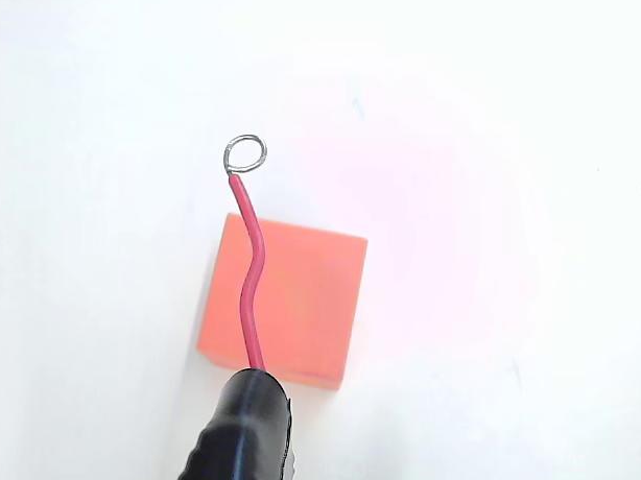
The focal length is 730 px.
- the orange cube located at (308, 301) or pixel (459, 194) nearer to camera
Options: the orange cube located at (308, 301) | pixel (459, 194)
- the orange cube located at (308, 301)
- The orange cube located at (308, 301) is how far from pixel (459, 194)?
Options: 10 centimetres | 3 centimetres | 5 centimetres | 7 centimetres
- 10 centimetres
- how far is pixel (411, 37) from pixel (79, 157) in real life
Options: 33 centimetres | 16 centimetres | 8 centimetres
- 16 centimetres
